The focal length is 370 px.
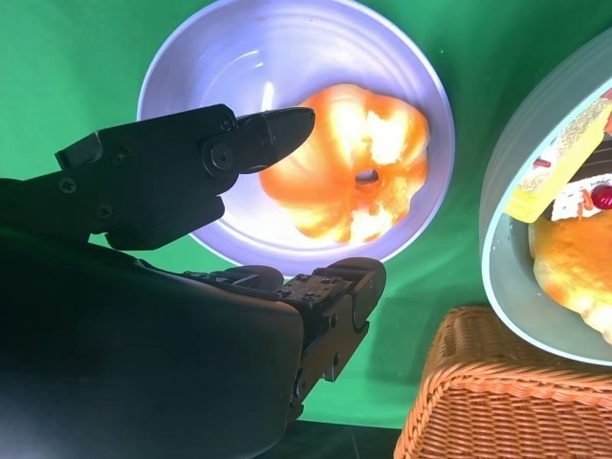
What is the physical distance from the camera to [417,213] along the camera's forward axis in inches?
9.90

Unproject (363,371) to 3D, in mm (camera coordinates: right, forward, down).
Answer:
(56, 393, 151)

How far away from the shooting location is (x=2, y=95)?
232mm

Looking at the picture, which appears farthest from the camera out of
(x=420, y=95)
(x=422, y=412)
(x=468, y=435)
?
(x=468, y=435)

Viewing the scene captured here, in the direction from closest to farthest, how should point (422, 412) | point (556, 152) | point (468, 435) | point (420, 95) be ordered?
point (556, 152) < point (420, 95) < point (422, 412) < point (468, 435)

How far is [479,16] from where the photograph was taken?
18.8cm

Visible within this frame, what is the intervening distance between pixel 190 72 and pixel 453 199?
18.3 centimetres

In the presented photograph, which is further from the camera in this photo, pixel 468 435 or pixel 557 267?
pixel 468 435

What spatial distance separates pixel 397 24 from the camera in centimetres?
19.5

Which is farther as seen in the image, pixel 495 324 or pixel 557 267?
pixel 495 324

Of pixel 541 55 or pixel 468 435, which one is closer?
pixel 541 55

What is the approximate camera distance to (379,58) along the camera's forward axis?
0.200m

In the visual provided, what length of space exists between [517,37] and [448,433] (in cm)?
34.6

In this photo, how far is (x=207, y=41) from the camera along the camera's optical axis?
0.191 metres

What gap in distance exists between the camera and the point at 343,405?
43.5 cm

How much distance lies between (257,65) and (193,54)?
0.034 m

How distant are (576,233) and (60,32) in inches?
12.37

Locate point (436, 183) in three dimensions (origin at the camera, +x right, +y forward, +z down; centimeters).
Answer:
(8.0, 23.6, -2.9)

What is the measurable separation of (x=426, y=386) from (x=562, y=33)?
23.4 centimetres

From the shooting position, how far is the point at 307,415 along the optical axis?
45.4 cm

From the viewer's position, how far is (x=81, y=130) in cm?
24.5

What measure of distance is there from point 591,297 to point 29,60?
346mm

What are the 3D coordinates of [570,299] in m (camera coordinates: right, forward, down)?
(0.146, 0.207, 0.040)
